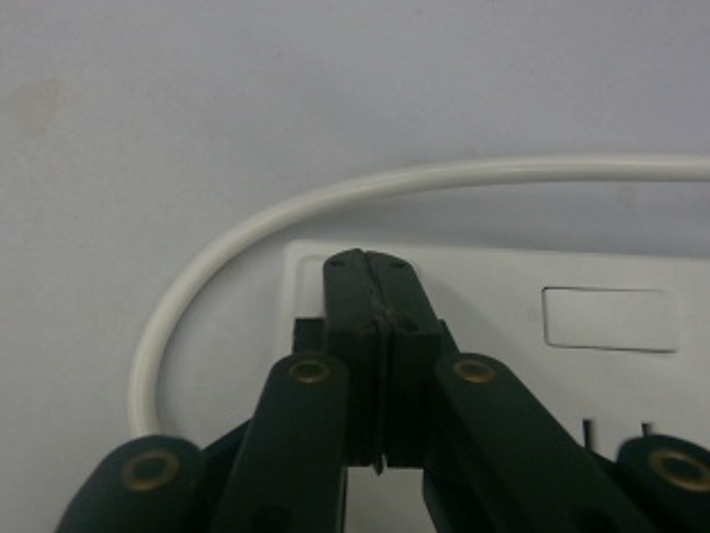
I need to know if the spot at 37,452 is closer than 7.5 centimetres to the camera. True or false?
False
how far is the spot at 1,367 from the spot at 37,203 in real life
Answer in a sentence.
I get 5.0 centimetres.
Judging by depth only, is the spot at 333,402 nearer to the viewer than the spot at 1,367? True or false?
True
Tell me which of the spot at 608,44 and the spot at 661,304 sits nearer to the lens. Answer in a sentence.
The spot at 661,304 is the nearer one.
Say whether the spot at 37,203 is located less than 20 centimetres from the camera that shot this. True or false?
True
How far would I have to move to get from the spot at 481,83 to the spot at 608,44 in a straight line? Answer in a sentence.
That's roughly 4.5 centimetres.
